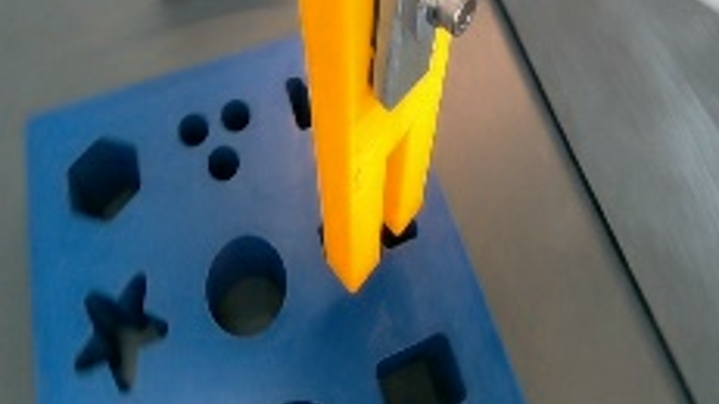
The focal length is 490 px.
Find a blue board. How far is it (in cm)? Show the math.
Pixel: (147, 222)
Opposite edges: (36, 300), (477, 283)
Size in the image = sqrt((477 - 36)^2 + (300 - 283)^2) = 441 px
Actual size: about 23.6 cm
Depth = focal length * actual size / size in the image = 490 * 23.6 / 441 = 26.2 cm
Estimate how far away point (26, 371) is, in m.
0.283
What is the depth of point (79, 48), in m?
0.378
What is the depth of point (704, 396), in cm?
29.7
